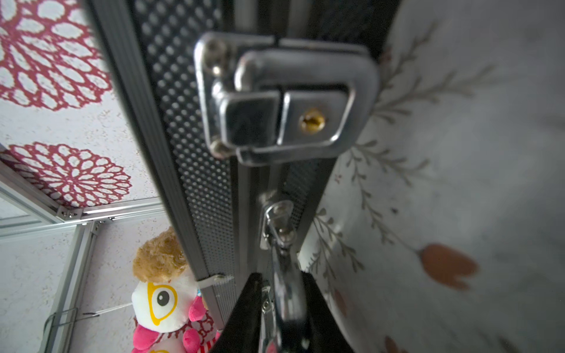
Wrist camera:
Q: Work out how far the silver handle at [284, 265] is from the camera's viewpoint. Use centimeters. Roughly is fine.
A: Somewhere near 7 cm.
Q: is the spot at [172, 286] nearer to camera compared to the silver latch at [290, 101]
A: no
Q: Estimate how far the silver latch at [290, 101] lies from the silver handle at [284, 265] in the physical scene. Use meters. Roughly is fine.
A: That's roughly 0.06 m.
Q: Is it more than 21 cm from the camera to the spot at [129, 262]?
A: yes
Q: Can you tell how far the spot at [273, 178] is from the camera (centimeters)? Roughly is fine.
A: Somewhere near 7 cm.
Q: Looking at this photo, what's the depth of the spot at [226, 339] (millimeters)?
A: That's 61 mm.
